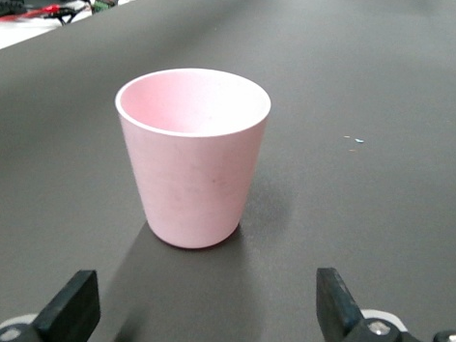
Distance from the fingertips to the pink cup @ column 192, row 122: ten centimetres.
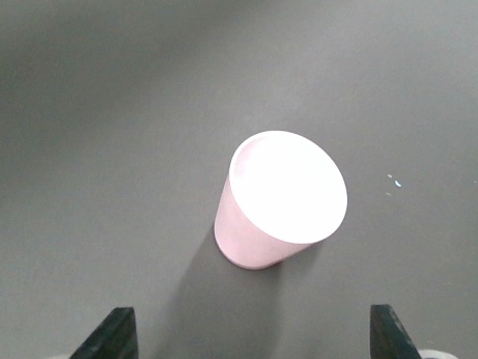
Distance from the fingertips to the pink cup: nine centimetres.
